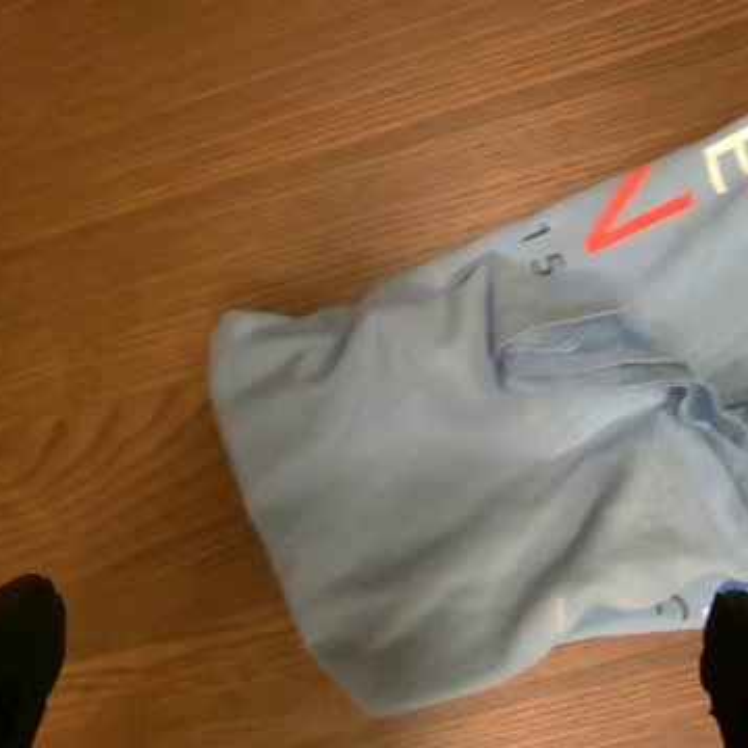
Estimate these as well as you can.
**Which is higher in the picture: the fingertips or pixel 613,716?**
The fingertips.

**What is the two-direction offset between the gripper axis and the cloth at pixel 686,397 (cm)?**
14.8 centimeters to the right; 8.4 centimeters down.

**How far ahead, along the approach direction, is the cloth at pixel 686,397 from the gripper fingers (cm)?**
About 22.3 centimeters.

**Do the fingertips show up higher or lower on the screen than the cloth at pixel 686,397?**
Lower.

